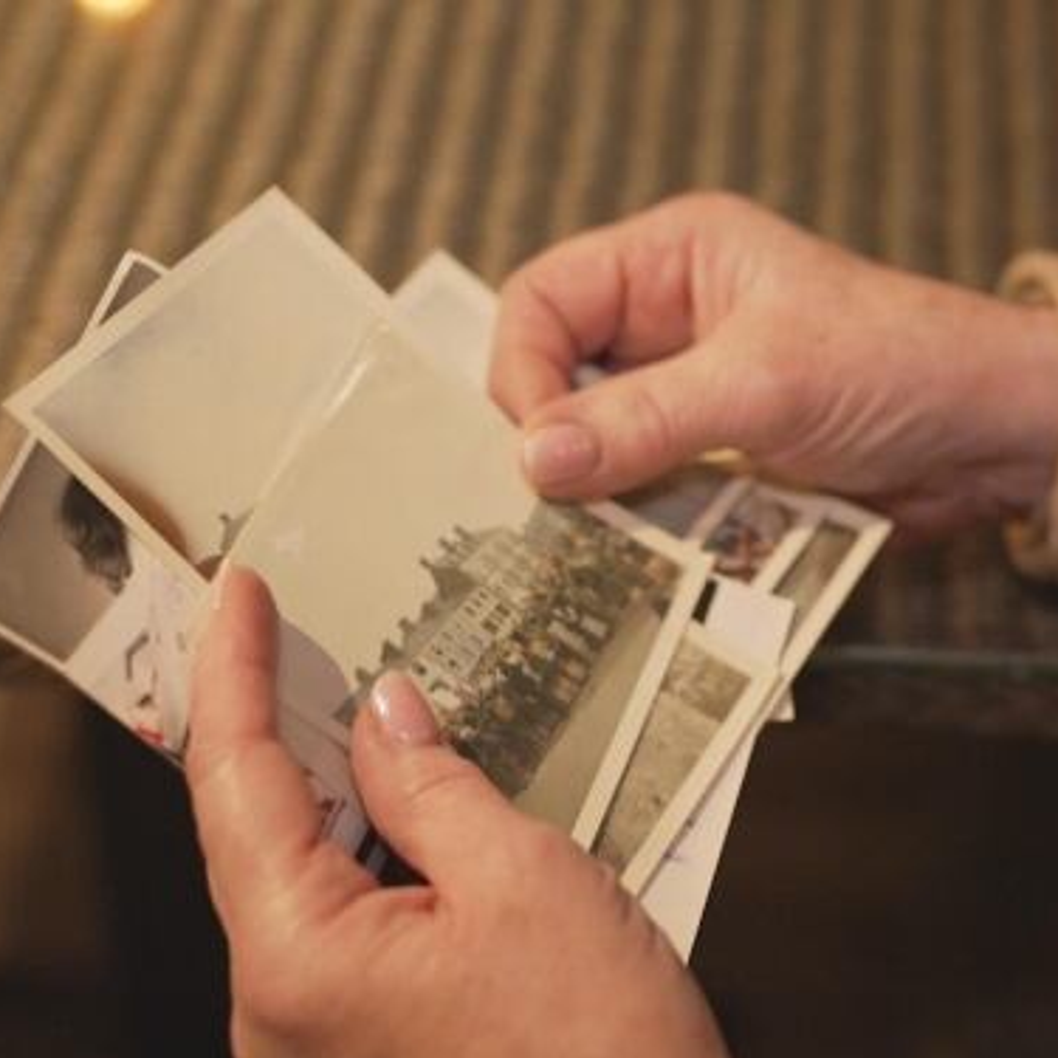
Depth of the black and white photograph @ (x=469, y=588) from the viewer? About 72.9 centimetres.
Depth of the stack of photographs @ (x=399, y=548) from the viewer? About 72.4 centimetres.
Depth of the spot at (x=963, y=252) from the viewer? About 83.3 centimetres.
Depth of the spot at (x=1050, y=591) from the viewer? About 77.8 centimetres.
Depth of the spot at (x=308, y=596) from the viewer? About 71.0 centimetres.
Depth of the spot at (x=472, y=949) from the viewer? About 66.0 centimetres.
